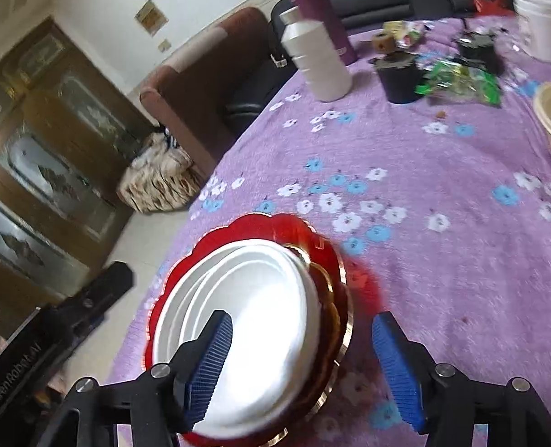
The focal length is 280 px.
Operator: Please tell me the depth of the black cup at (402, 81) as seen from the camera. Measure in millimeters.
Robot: Around 291 millimeters.
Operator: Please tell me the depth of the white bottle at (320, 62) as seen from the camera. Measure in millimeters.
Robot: Around 364 millimeters.
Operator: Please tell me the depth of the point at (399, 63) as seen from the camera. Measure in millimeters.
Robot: Around 286 millimeters.
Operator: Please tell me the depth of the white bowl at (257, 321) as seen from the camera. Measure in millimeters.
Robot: Around 222 millimeters.
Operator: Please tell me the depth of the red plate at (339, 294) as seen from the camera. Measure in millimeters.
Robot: Around 175 millimeters.
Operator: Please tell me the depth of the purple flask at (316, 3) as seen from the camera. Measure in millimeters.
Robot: Around 383 millimeters.
